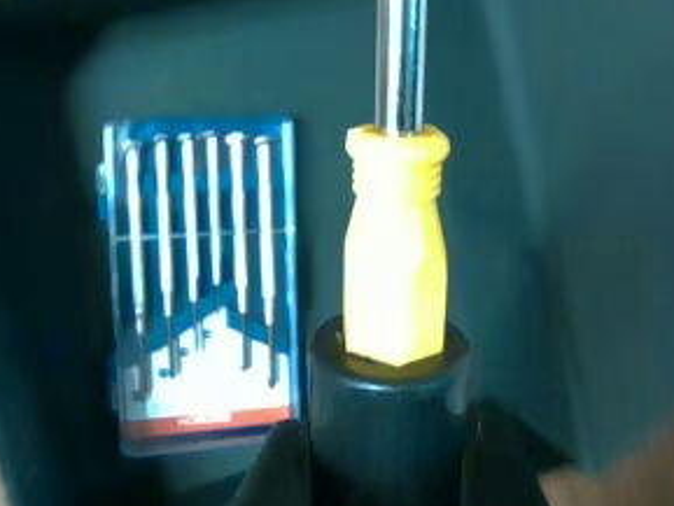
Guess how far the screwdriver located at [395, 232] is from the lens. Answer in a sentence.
The depth is 78 mm.
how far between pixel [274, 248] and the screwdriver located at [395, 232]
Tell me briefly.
Somewhere around 230 mm.
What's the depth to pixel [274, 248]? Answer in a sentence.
Pixel [274, 248] sits about 306 mm away.
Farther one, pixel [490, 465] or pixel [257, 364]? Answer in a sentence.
Pixel [257, 364] is further.
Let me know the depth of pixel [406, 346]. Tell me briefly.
Depth: 80 mm.
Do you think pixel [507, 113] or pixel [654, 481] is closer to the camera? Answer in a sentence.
That's pixel [507, 113].
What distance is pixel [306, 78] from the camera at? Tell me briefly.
About 304 mm.
